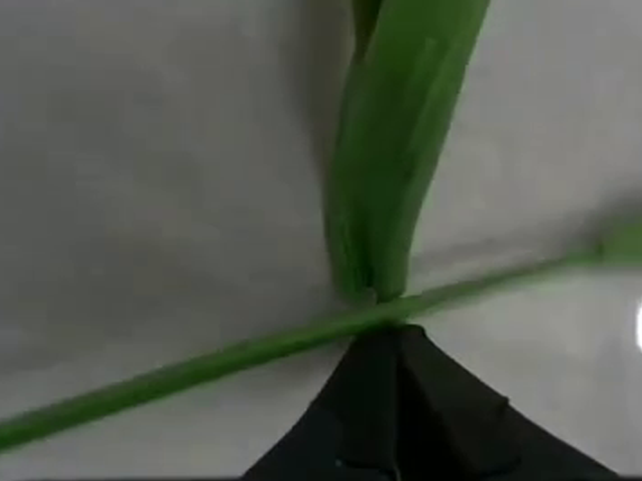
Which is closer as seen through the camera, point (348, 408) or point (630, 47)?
point (348, 408)

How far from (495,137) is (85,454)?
0.291ft

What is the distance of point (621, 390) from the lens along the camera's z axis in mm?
163

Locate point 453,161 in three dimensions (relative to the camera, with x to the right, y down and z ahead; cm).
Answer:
(2.4, -1.4, 10.3)

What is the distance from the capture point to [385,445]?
0.204ft

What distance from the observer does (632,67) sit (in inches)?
4.19

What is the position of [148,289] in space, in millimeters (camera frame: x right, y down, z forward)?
(-26, 7, 88)

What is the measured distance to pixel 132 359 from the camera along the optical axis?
0.09 meters

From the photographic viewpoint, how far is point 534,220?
118 mm

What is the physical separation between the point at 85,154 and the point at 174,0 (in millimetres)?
22

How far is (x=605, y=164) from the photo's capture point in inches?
4.59

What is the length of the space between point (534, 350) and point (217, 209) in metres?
0.09

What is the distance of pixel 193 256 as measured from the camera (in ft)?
0.29

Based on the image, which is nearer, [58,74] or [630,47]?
[58,74]

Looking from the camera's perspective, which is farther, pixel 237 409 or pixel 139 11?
pixel 237 409

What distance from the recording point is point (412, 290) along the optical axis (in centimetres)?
11.7

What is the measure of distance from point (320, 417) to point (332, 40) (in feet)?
0.17

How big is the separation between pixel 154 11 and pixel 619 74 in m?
0.08

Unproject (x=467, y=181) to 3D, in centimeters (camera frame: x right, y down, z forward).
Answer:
(2.7, -1.1, 10.6)

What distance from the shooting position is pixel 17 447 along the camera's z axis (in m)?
0.09
